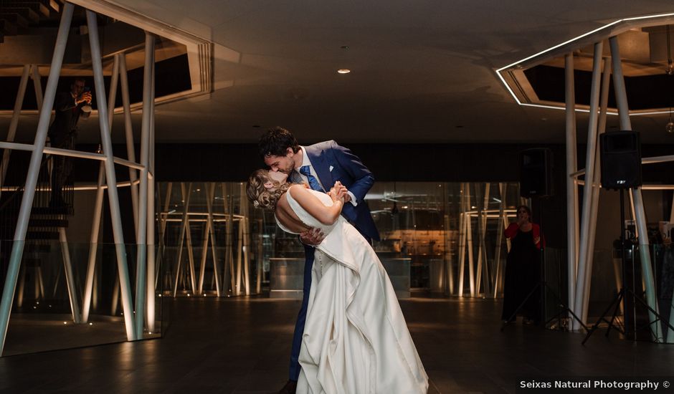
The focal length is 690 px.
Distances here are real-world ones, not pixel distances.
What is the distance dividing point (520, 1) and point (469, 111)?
465 centimetres

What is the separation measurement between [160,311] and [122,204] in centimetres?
703

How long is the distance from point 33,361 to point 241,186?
8.67 m

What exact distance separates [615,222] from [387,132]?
18.9 ft

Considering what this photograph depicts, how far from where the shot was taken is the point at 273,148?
11.4 ft

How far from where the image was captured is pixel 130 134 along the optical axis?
7.87 m

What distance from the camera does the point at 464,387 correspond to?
4199 mm

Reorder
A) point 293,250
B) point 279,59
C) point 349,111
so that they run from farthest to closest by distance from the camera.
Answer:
point 293,250
point 349,111
point 279,59

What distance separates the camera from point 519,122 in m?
11.2

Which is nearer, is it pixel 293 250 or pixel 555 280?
pixel 555 280

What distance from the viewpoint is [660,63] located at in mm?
8586

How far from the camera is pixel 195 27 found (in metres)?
6.46

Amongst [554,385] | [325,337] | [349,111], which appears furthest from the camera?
[349,111]

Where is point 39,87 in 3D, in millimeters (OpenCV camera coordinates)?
(-3861, -1430, 8906)

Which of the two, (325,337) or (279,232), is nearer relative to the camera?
(325,337)

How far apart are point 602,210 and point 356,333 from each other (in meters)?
12.3

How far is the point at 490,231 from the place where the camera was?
44.9 ft

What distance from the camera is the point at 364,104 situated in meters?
9.90

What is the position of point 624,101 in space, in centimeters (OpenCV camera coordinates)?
(286, -95, 684)

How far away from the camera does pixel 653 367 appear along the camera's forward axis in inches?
196

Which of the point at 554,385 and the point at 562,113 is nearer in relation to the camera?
the point at 554,385

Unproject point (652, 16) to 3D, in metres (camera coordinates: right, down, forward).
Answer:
(2.79, -1.60, 6.06)

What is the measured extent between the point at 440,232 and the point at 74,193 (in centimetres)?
779
